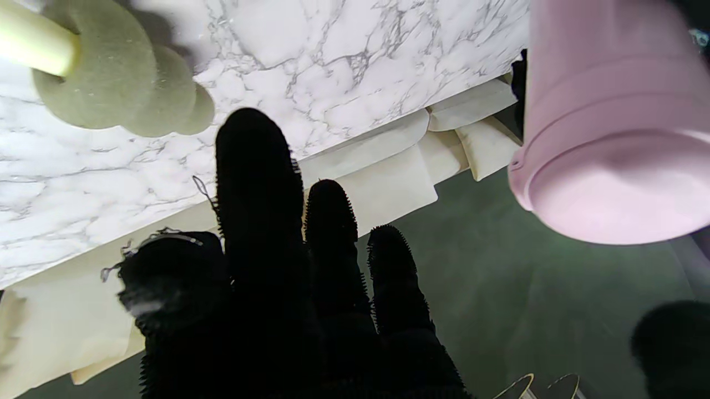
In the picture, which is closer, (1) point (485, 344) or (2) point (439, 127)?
(1) point (485, 344)

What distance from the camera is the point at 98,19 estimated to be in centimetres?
12.6

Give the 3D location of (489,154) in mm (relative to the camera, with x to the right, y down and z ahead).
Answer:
(378, -129, 805)

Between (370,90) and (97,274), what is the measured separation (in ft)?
1.67

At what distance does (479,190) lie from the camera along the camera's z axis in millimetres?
791

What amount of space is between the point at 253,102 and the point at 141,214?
23.8cm

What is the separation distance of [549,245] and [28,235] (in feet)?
3.33

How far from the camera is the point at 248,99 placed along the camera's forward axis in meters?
0.28

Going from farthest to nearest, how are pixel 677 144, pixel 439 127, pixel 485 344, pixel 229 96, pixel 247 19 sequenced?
1. pixel 439 127
2. pixel 485 344
3. pixel 229 96
4. pixel 247 19
5. pixel 677 144

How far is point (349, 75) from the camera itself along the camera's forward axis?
0.33m

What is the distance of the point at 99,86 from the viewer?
5.23 inches

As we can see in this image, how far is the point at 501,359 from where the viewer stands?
0.69 m

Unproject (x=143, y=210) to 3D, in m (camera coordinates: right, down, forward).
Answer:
(-0.263, 0.009, 0.389)

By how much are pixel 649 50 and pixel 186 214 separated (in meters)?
0.59

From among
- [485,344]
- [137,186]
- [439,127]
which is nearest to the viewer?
[137,186]

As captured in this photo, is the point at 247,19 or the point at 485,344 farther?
the point at 485,344

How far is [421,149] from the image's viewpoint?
75.5 centimetres

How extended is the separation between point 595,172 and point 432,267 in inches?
25.18

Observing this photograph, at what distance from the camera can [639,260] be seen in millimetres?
864

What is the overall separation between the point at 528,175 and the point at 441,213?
64.7 cm

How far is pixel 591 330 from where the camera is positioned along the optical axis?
766 mm

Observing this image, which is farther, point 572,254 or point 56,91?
point 572,254

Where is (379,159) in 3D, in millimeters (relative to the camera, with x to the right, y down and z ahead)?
(75, -103, 708)
